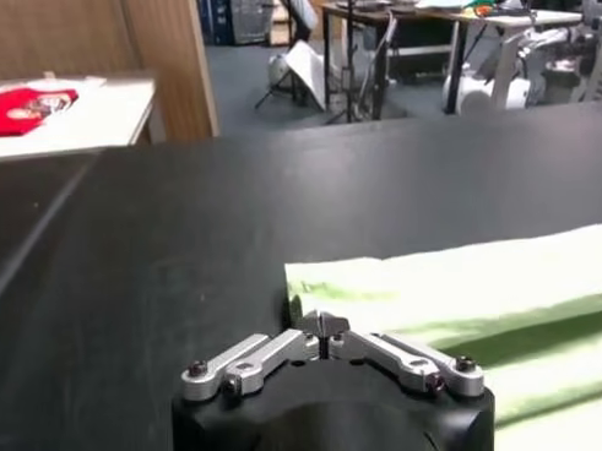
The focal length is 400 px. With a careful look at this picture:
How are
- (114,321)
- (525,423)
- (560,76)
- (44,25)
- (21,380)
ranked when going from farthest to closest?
(560,76) → (44,25) → (114,321) → (21,380) → (525,423)

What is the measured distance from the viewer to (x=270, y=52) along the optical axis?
5257 millimetres

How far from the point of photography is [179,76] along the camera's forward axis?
105.3 cm

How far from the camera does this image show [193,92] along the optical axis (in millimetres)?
1026

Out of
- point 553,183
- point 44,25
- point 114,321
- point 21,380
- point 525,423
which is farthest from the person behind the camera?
point 44,25

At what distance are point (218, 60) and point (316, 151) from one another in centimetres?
496.9

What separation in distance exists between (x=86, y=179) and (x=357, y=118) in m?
2.139

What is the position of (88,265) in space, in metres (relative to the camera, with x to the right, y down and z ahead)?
(-0.194, 0.036, 0.367)

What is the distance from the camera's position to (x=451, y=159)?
1.678 feet

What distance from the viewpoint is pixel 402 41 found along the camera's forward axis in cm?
378.1

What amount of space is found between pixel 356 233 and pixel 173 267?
0.565ft

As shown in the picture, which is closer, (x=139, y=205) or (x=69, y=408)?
(x=69, y=408)

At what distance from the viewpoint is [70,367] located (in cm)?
27.5

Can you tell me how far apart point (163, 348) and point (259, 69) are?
15.279 ft

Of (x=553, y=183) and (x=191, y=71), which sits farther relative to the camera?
(x=191, y=71)

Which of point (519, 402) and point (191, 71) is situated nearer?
point (519, 402)

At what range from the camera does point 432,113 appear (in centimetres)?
306.8

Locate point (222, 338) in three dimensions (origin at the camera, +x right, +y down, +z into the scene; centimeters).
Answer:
(-5.7, 8.1, 29.0)

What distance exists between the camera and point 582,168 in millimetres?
478

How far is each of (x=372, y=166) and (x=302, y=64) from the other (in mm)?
2928

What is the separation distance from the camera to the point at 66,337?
0.975ft

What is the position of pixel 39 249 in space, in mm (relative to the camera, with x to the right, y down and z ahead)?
(-256, 23, 393)

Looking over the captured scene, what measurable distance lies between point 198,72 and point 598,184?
2.776ft
